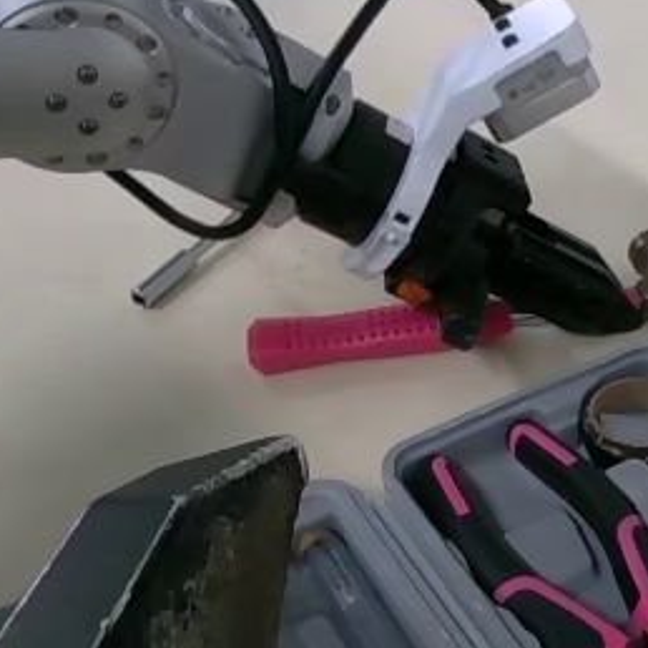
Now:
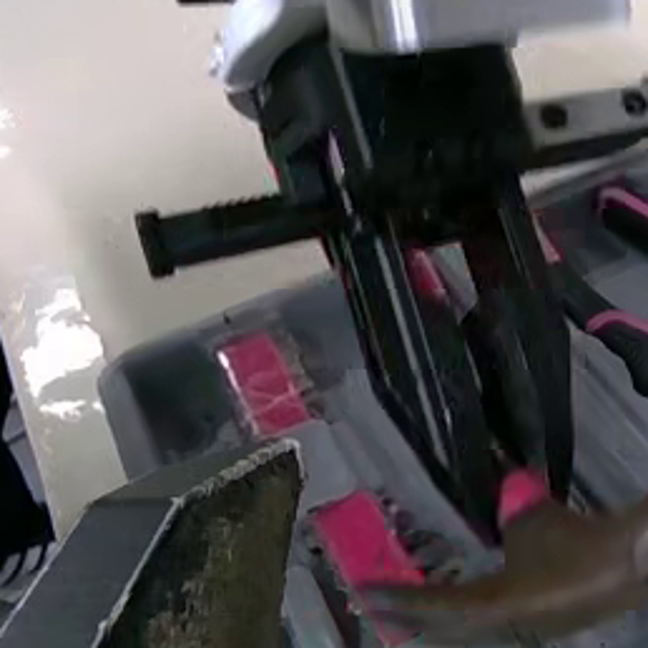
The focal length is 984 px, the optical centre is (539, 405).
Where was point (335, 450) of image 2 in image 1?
out of view
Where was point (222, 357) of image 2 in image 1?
hidden
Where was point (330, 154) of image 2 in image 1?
hidden
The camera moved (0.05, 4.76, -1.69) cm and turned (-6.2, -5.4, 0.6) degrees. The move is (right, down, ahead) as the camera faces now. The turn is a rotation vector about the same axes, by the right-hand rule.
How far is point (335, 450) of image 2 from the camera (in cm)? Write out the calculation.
Match in image 1: out of view, so can't triangulate
Depth by eye ≈ 27.2 cm
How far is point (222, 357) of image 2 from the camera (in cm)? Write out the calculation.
Match in image 1: hidden, so can't triangulate
Depth by eye ≈ 30.2 cm
